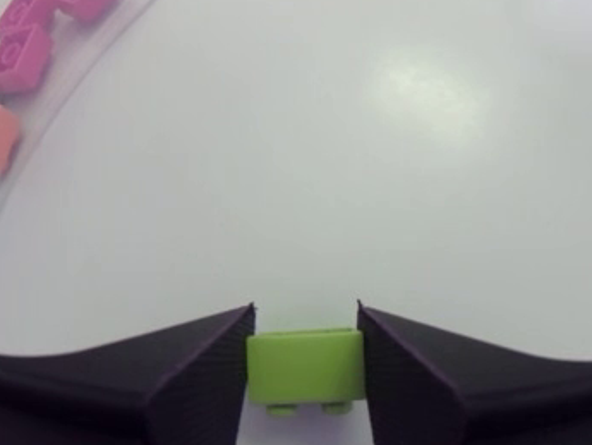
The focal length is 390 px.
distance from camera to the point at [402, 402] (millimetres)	65
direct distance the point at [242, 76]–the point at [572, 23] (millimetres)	178
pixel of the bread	Not in the image
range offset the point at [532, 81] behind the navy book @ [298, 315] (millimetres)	Not in this picture
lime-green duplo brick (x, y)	[306, 370]
